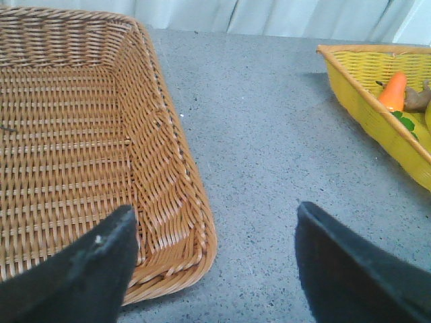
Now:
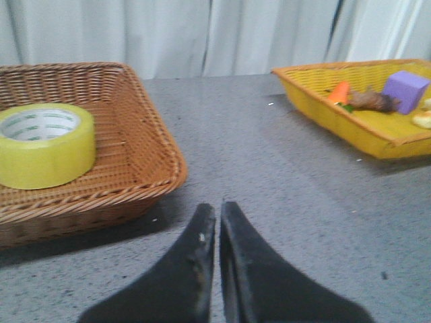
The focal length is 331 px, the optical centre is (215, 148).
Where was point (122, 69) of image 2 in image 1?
[132, 27]
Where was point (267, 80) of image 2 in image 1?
[304, 48]
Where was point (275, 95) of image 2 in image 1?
[312, 73]
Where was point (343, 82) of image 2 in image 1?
[398, 72]
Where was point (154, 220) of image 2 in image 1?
hidden
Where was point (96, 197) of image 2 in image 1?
hidden
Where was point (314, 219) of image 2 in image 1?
hidden
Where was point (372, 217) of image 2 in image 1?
hidden
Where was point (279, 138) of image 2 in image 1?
[316, 145]
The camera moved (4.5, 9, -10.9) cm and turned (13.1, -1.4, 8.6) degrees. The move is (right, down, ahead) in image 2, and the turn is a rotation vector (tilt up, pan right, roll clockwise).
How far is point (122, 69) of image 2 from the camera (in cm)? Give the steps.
Match in image 1: (132, 27)
Lens distortion: small
Corrected for the turn = (132, 27) rotated by (-13.1, 1.4, -8.6) degrees = (134, 120)
Shift in y = 120 - 69 = 51 px
Pixels from centre = 120 - 148 = -28 px
Depth = (focal length × move down - pixels from centre × move ahead) / shift = (331 × 9 - (-28) × (-10.9)) / 51 = (2979 - 305.2) / 51 = 2673.8 / 51 = 52.4 cm
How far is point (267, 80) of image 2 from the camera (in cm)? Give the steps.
Match in image 1: (304, 48)
Lens distortion: small
Corrected for the turn = (304, 48) rotated by (-13.1, 1.4, -8.6) degrees = (299, 114)
Shift in y = 114 - 80 = 34 px
Pixels from centre = 114 - 148 = -34 px
Depth = (focal length × move down - pixels from centre × move ahead) / shift = (331 × 9 - (-34) × (-10.9)) / 34 = (2979 - 370.6) / 34 = 2608.4 / 34 = 76.7 cm
